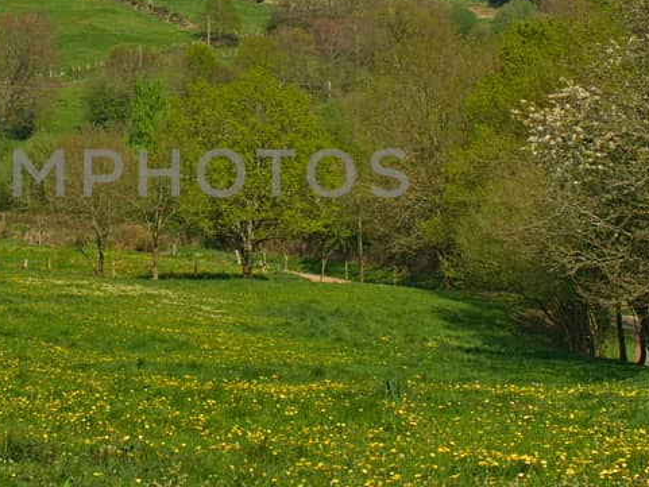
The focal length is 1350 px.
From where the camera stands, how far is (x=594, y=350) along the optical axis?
49764mm

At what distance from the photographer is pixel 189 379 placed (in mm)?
25264

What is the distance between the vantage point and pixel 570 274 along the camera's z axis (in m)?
33.9

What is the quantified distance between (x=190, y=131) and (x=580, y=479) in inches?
2163

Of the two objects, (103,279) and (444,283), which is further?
(444,283)

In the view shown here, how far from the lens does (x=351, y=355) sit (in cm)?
3611

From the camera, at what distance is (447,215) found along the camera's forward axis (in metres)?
65.9

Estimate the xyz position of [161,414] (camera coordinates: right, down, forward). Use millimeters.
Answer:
(-2335, 2443, 19304)

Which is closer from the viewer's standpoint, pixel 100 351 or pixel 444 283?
pixel 100 351

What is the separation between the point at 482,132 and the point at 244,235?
12.7m

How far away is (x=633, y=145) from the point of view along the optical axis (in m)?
32.4

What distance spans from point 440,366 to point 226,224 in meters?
32.7

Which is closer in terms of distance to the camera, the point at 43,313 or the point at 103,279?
the point at 43,313

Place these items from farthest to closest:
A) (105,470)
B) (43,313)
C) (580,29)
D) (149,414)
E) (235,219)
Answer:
(235,219), (580,29), (43,313), (149,414), (105,470)

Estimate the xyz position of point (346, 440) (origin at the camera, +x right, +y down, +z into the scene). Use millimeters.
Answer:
(223, 2416, 17093)

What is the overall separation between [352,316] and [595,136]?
50.1 ft

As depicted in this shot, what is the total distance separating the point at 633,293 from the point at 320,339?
1163cm

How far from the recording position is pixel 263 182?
65.5 metres

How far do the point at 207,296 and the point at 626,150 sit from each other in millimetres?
24553

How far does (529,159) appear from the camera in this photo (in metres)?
48.6

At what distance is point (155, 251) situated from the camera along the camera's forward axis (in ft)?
209

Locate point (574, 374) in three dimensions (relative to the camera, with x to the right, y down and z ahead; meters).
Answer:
(5.55, 2.94, 32.46)

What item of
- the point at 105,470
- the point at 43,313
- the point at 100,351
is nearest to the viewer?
the point at 105,470
